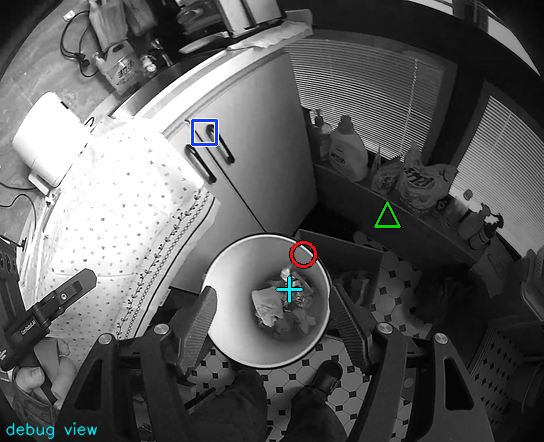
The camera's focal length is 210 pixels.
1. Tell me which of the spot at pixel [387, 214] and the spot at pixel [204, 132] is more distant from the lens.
the spot at pixel [387, 214]
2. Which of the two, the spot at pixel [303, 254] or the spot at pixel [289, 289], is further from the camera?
the spot at pixel [289, 289]
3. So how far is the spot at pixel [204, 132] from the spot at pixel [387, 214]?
71.3 cm
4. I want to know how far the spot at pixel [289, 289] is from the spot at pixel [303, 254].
19.3 cm
